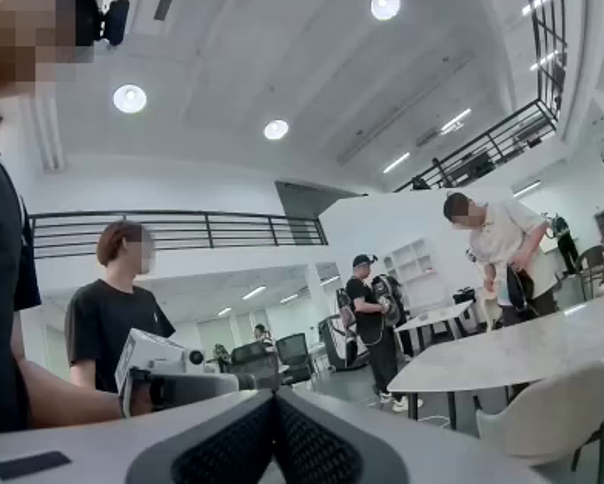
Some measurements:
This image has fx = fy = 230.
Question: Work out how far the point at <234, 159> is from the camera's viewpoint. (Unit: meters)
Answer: 5.57

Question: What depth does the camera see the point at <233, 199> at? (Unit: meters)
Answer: 5.17

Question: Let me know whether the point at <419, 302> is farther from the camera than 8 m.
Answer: No

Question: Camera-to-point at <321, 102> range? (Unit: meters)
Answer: 5.75

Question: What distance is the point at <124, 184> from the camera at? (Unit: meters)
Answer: 3.71

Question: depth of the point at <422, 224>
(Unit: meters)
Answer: 4.39

